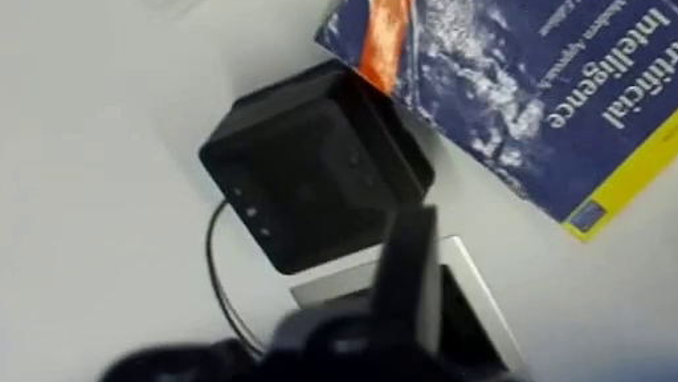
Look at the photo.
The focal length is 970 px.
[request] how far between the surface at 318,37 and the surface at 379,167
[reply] 10.5 cm
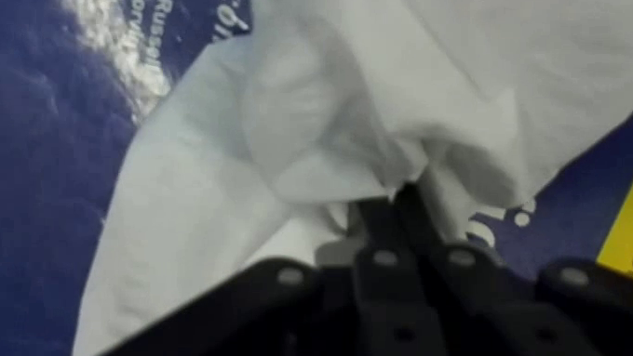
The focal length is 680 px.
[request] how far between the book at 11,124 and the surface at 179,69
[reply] 5.0 cm
